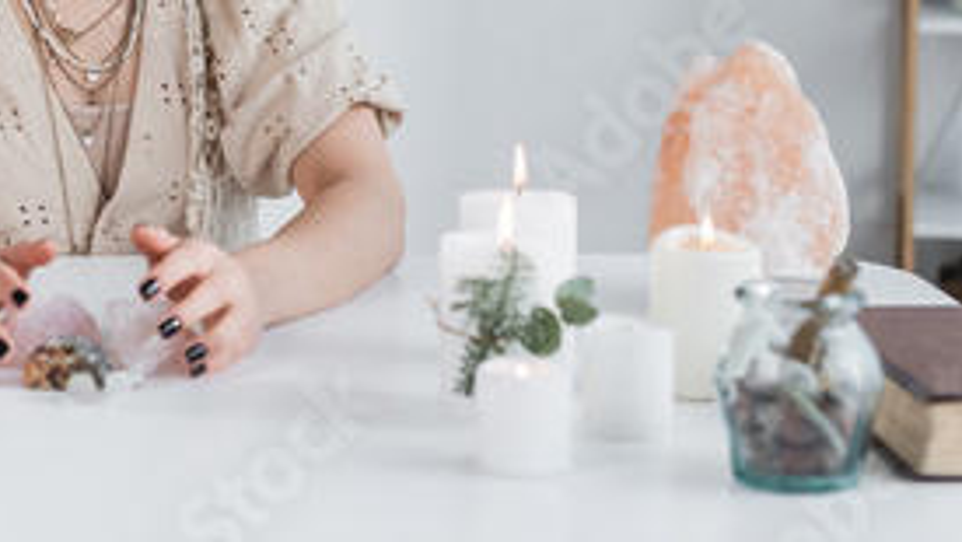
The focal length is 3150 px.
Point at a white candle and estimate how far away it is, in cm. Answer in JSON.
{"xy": [701, 298], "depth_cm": 198.9}
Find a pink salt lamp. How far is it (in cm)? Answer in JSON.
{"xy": [753, 162], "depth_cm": 224.5}
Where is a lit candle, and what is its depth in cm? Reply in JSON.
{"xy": [453, 274], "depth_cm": 198.6}
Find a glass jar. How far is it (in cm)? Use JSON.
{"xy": [799, 389], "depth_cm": 176.4}
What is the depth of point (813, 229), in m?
2.237
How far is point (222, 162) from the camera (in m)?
2.839
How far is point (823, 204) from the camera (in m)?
2.241
